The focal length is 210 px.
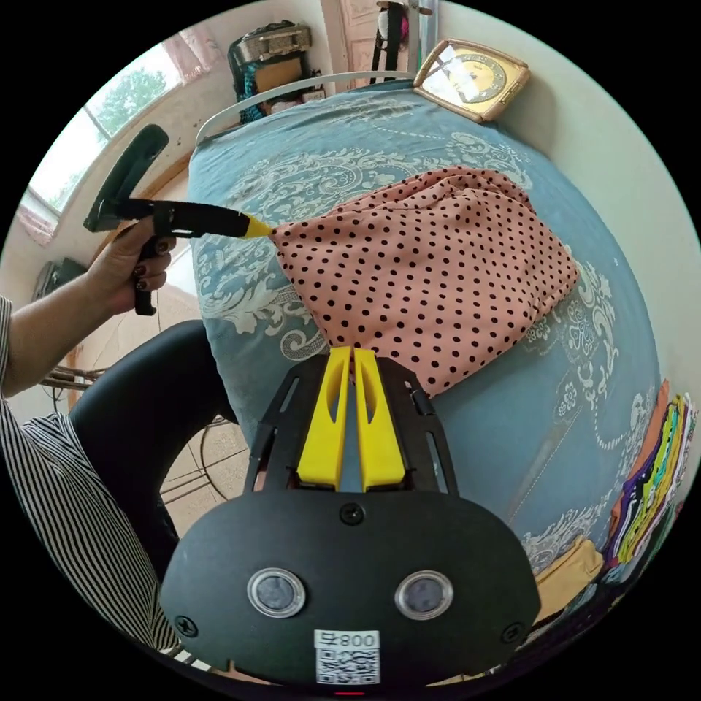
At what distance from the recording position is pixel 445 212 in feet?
0.786

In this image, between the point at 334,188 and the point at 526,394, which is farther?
the point at 334,188

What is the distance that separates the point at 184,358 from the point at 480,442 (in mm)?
444

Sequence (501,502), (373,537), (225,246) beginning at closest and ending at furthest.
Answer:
1. (373,537)
2. (501,502)
3. (225,246)

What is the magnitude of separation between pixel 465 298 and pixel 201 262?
426 millimetres

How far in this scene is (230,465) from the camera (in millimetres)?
929

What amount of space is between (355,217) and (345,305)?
13.2 centimetres

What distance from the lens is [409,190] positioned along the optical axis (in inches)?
10.21

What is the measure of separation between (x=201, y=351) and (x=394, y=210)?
0.365m

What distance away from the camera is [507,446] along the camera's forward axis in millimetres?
214

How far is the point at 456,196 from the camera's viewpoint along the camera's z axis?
0.796 feet

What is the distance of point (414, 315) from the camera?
0.224 metres

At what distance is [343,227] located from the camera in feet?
0.790

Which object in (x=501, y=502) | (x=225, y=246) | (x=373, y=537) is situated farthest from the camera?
(x=225, y=246)

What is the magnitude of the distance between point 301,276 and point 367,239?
10.0cm

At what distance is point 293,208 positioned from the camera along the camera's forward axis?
0.984 feet

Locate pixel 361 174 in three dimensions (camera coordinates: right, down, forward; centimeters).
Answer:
(1.5, -35.9, 30.8)

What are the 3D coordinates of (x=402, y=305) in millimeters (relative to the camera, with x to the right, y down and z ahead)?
(56, -59, 227)

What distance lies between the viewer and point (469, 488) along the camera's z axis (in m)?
0.211

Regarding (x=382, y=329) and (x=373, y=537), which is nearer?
(x=373, y=537)

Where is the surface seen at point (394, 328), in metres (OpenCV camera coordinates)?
(0.046, -0.032, 0.225)

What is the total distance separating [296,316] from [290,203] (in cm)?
23.4

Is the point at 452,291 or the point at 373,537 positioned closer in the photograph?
the point at 373,537
